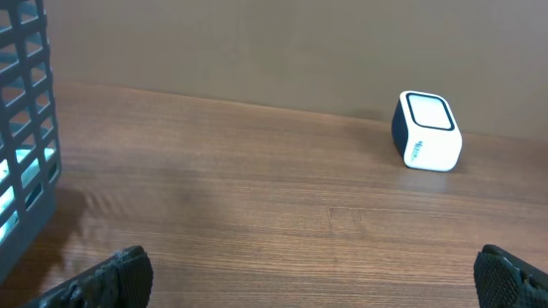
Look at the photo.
What's the lateral misalignment of the basket at (37, 122) relative to the jaws?
8.7in left
Would a 3in advance of the TCP along its approach vector fall short of the basket at (37, 122)? Return a boolean.
true
